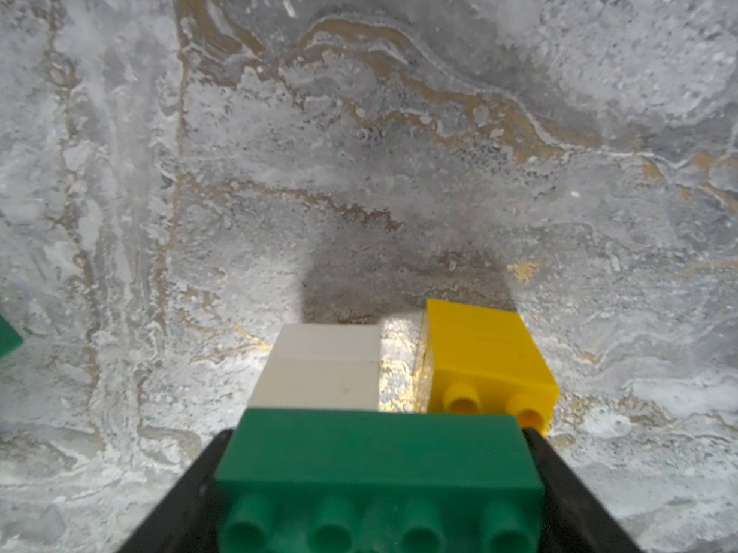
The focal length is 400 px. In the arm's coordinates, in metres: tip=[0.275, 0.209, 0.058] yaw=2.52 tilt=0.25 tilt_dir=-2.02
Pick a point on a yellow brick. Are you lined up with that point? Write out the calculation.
Yellow brick: at (484, 359)
Where the gripper would land: (383, 454)
Error right in the image ≈ 0.025 m
Error up in the image ≈ 0.017 m
Image right, in the arm's axes = (cos(yaw), sin(yaw)) = (cos(2.52), sin(2.52)) = (-0.813, 0.582)
Image up, in the arm's axes = (-sin(yaw), cos(yaw)) = (-0.582, -0.813)
Move = error right * image right + error up * image up = 0.025 * (-0.813, 0.582) + 0.017 * (-0.582, -0.813) = (-0.030, 0.001) m
New position = tip + move = (0.275, 0.209) + (-0.030, 0.001) = (0.245, 0.210) m
Length of the move = sqrt((-0.030)^2 + 0.001^2) = 0.030 m
Lined up (within 0.02 m)? 0.030 >= 0.02, so no
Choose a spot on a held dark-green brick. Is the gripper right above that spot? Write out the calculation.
Held dark-green brick: at (377, 471)
Where the gripper would land: (383, 454)
Error right in the image ≈ -0.001 m
Error up in the image ≈ 0.015 m, ignoring height (the point only appears below the landing spot because of the viewpoint)
Image right, in the arm's axes = (cos(yaw), sin(yaw)) = (cos(2.52), sin(2.52)) = (-0.813, 0.582)
Image up, in the arm's axes = (-sin(yaw), cos(yaw)) = (-0.582, -0.813)
Move = error right * image right + error up * image up = -0.001 * (-0.813, 0.582) + 0.015 * (-0.582, -0.813) = (-0.008, -0.013) m
New position = tip + move = (0.275, 0.209) + (-0.008, -0.013) = (0.267, 0.196) m
Length of the move = sqrt((-0.008)^2 + (-0.013)^2) = 0.015 m
Lined up (within 0.02 m)? 0.015 < 0.02, so yes
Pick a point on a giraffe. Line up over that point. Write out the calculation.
Giraffe: at (357, 433)
Where the gripper would land: (383, 454)
Error right in the image ≈ -0.005 m
Error up in the image ≈ 0.016 m
Image right, in the arm's axes = (cos(yaw), sin(yaw)) = (cos(2.52), sin(2.52)) = (-0.813, 0.582)
Image up, in the arm's axes = (-sin(yaw), cos(yaw)) = (-0.582, -0.813)
Move = error right * image right + error up * image up = -0.005 * (-0.813, 0.582) + 0.016 * (-0.582, -0.813) = (-0.005, -0.016) m
New position = tip + move = (0.275, 0.209) + (-0.005, -0.016) = (0.270, 0.193) m
Length of the move = sqrt((-0.005)^2 + (-0.016)^2) = 0.017 m
Lined up already (within 0.02 m)? 0.017 < 0.02, so yes
